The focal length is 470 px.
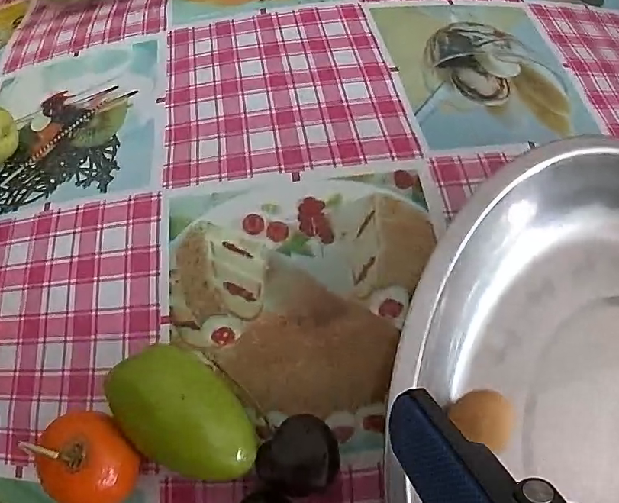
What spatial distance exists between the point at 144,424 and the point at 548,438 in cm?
15.1

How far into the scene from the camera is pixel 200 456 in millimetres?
133

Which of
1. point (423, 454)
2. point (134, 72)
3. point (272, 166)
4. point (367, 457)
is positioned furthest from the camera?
point (134, 72)

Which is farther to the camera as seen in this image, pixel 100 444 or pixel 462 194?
pixel 462 194

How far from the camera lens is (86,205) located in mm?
207

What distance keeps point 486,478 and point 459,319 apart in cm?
9.2

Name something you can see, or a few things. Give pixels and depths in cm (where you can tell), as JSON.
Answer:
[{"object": "green mango", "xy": [182, 414], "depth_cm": 13.4}, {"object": "stem", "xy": [43, 451], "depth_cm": 12.2}, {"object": "steel bowl", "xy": [598, 223]}, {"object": "small tan fruit", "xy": [485, 417], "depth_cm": 14.4}]

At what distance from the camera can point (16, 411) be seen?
0.528 ft

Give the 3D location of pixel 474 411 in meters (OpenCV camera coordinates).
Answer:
(0.058, 0.052, 0.146)

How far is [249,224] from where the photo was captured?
7.87 inches

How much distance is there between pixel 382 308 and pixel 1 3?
0.42 meters

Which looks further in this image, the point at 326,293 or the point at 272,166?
the point at 272,166

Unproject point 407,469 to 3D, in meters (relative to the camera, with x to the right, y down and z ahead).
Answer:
(0.027, 0.053, 0.107)

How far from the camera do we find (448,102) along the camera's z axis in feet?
0.76

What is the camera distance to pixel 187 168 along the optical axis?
216mm

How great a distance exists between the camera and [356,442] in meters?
0.16

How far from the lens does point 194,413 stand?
0.443 ft

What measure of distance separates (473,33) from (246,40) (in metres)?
0.14
